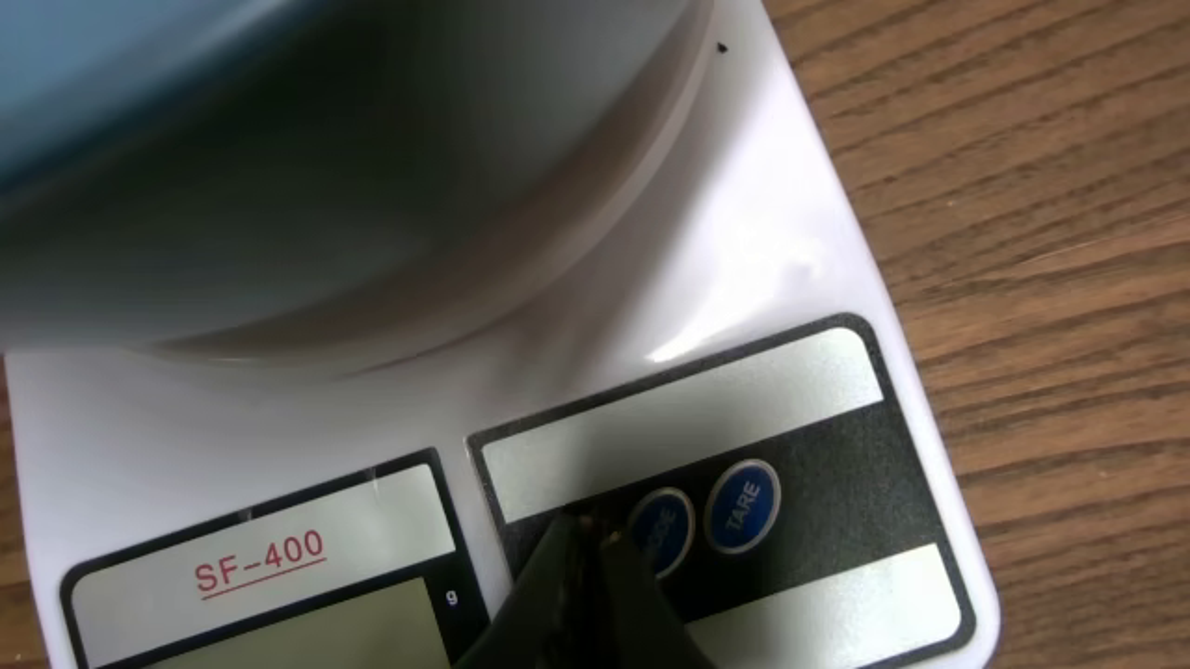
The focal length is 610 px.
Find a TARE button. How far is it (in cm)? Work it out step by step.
Position in the image: (746, 493)
Opposite edges: (724, 552), (760, 461)
Size in pixels = √((760 − 724)² + (552 − 461)²) = 98 px
Actual size ≈ 1.6 cm
Depth = focal length × actual size / size in pixels = 610 × 1.6 / 98 = 10.0 cm
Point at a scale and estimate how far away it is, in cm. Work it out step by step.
Position in the image: (290, 513)
Opposite edges: (41, 621), (895, 314)
Size in pixels = √((895 − 41)² + (621 − 314)²) = 908 px
Actual size ≈ 15.0 cm
Depth = focal length × actual size / size in pixels = 610 × 15.0 / 908 = 10.1 cm
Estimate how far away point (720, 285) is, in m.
0.10
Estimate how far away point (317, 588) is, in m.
0.10
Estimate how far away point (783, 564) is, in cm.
9.5
